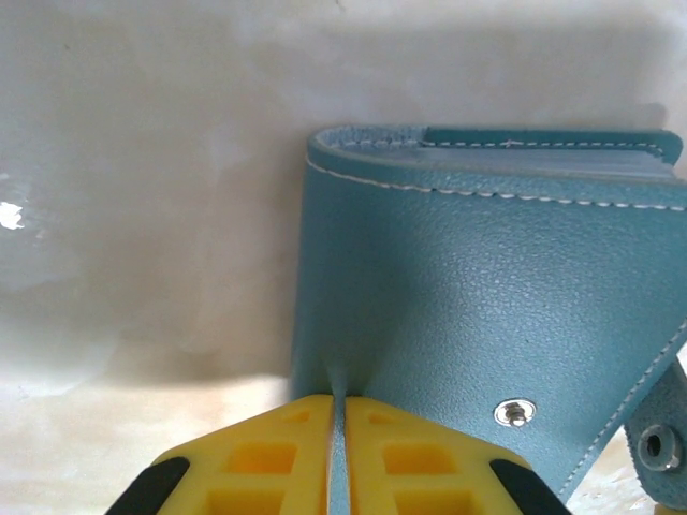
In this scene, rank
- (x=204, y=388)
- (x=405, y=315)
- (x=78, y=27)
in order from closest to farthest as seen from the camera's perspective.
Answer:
(x=78, y=27), (x=405, y=315), (x=204, y=388)

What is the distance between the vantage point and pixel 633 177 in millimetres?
63

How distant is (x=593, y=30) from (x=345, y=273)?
0.203ft

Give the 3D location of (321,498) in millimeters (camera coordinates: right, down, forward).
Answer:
(-2, 33, 58)

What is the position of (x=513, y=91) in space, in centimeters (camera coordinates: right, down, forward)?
(3.2, -3.1, 7.6)

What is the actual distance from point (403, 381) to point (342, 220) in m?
0.04

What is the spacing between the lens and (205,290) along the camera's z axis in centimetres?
8.0

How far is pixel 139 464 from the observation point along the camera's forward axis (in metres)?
0.10

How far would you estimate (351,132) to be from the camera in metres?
0.07

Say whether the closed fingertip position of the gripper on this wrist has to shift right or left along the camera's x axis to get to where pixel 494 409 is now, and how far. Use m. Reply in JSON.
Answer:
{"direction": "right", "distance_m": 0.032}

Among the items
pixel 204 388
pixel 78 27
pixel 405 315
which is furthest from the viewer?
pixel 204 388

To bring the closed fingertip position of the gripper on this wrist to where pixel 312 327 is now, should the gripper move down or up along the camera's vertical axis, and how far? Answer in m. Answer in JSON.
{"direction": "up", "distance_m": 0.022}

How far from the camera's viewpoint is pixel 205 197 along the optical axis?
0.231 feet

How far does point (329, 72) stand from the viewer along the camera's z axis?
0.214 feet

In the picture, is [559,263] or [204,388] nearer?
[559,263]

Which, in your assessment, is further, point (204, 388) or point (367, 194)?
point (204, 388)

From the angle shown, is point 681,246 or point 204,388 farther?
point 204,388

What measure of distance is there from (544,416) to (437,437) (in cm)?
3.4

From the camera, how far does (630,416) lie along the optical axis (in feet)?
0.30

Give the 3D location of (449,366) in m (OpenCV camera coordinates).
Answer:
(0.021, 0.020, 0.080)

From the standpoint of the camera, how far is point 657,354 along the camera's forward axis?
0.263ft

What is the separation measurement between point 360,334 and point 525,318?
2.9 centimetres

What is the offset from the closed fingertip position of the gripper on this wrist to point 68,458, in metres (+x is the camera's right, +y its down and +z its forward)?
(-0.061, 0.010, 0.001)

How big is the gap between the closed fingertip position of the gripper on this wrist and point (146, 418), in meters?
0.04

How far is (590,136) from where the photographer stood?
0.08m

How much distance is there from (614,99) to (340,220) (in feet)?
0.21
